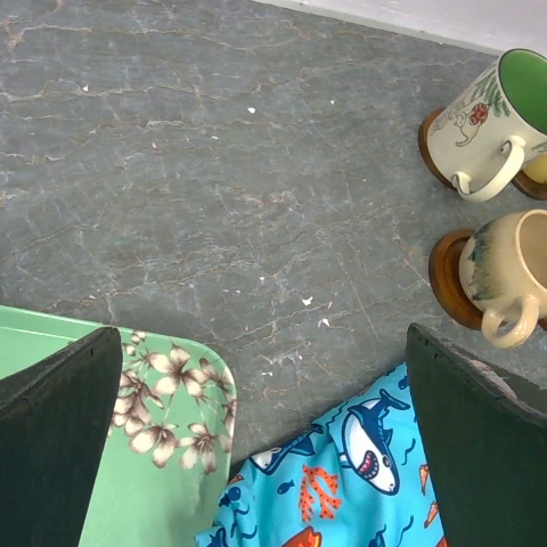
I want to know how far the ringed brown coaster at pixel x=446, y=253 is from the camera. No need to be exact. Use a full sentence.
The camera sees the ringed brown coaster at pixel x=446, y=253 at a depth of 51 centimeters.
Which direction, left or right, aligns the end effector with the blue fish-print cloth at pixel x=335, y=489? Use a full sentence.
To grasp the blue fish-print cloth, the jaws have to slide right.
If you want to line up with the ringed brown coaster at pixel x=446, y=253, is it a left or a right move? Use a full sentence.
From the hand's current position, the ringed brown coaster at pixel x=446, y=253 is to the right.
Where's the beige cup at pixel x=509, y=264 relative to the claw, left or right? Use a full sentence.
The lateral correction needed for the beige cup at pixel x=509, y=264 is to the right.
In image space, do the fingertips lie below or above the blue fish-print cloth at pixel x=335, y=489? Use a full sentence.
In the picture, the fingertips are above the blue fish-print cloth at pixel x=335, y=489.
